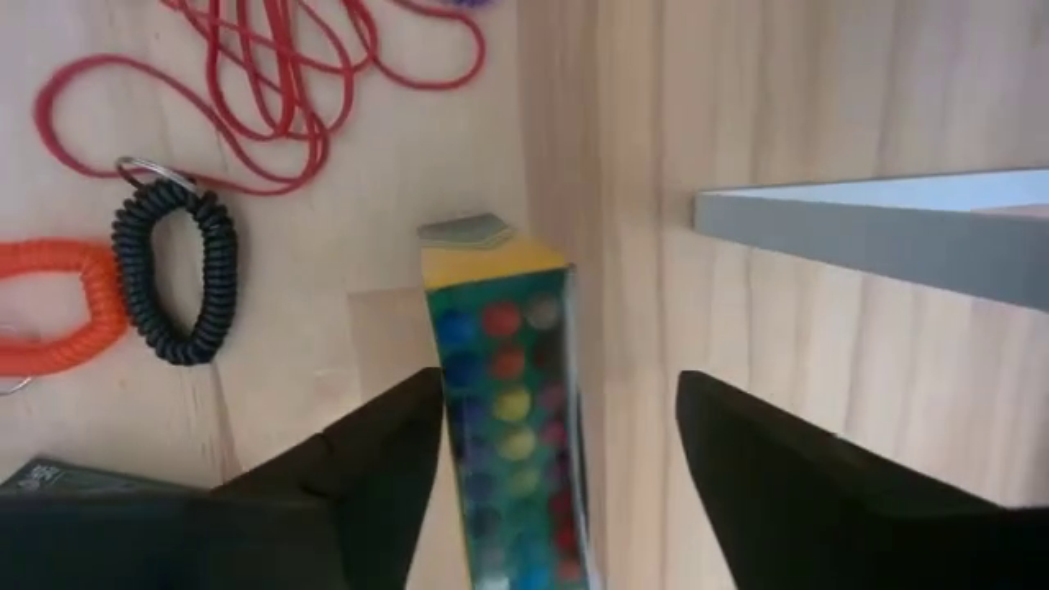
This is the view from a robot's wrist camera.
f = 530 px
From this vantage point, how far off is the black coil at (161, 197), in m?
0.155 m.
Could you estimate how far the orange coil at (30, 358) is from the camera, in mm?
162 mm.
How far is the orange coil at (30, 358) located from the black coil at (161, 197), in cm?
6.6 cm.
